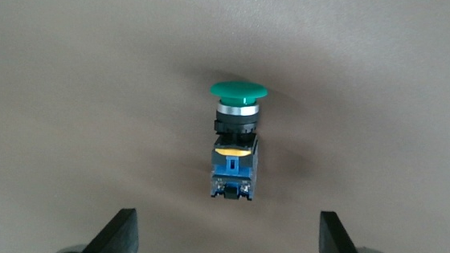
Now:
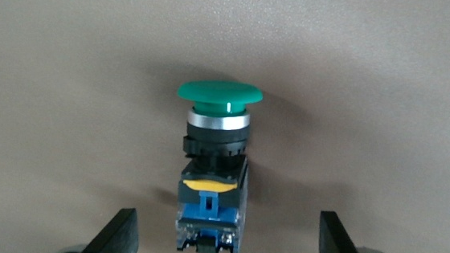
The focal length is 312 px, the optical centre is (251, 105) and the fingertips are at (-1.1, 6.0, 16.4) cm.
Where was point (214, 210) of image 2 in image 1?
[236, 168]
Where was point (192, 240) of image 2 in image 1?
[221, 190]
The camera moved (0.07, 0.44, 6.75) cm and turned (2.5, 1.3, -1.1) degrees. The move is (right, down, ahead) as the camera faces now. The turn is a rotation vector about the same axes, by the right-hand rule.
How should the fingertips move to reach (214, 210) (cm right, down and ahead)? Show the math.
Match in image 1: (236, 168)
Lens distortion: small
With the camera's turn undone = (236, 168) rotated by (-2.5, -1.3, 1.1) degrees = (227, 182)
Shift in y = 182 − 210 = -28 px
Pixels from centre = 182 − 105 = 77 px
Depth = (focal length × move down − pixels from centre × move ahead) / shift = (312 × 0.44 − 77 × 6.75) / (-28) = (137.28 − 519.75) / (-28) = -382.47 / (-28) = 13.7 cm
Right of the camera = (x − centre x) × depth / focal length = (214 − 251) × 13.7 / 312 = -1.6 cm
Down from the camera = (y − centre y) × depth / focal length = (210 − 105) × 13.7 / 312 = 4.6 cm
From the fingertips = (right, down, depth) − fingertips = (-1.6, 4.6, 13.7) − (-1.1, 6.0, 16.4) = (-0.5, -1.4, -2.7) cm
Between the fingers? maybe
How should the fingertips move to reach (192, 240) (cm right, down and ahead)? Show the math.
Match in image 1: (221, 190)
Lens distortion: small
With the camera's turn undone = (221, 190) rotated by (-2.5, -1.3, 1.1) degrees = (212, 204)
Shift in y = 204 − 240 = -36 px
Pixels from centre = 204 − 105 = 99 px
Depth = (focal length × move down − pixels from centre × move ahead) / shift = (312 × 0.44 − 99 × 6.75) / (-36) = (137.28 − 668.25) / (-36) = -530.97 / (-36) = 14.7 cm
Right of the camera = (x − centre x) × depth / focal length = (192 − 251) × 14.7 / 312 = -2.8 cm
Down from the camera = (y − centre y) × depth / focal length = (240 − 105) × 14.7 / 312 = 6.4 cm
From the fingertips = (right, down, depth) − fingertips = (-2.8, 6.4, 14.7) − (-1.1, 6.0, 16.4) = (-1.7, 0.4, -1.7) cm
Between the fingers? yes
